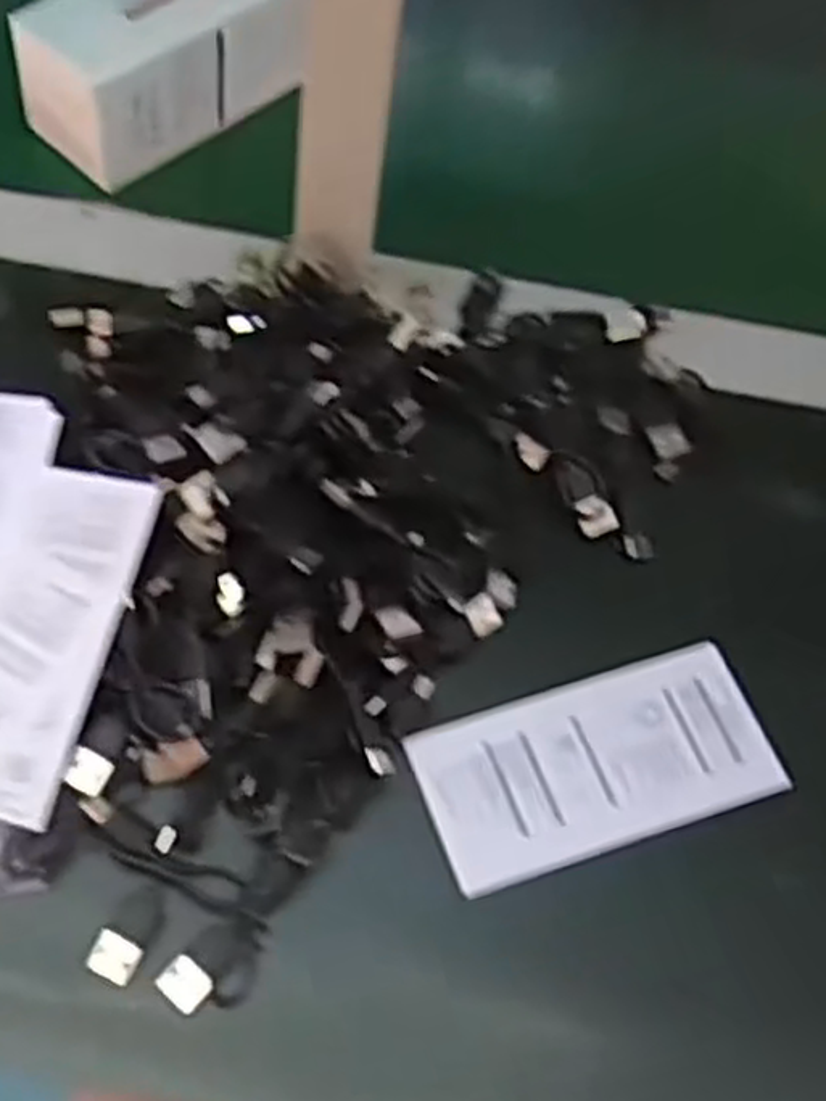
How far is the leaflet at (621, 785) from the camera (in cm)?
39.2
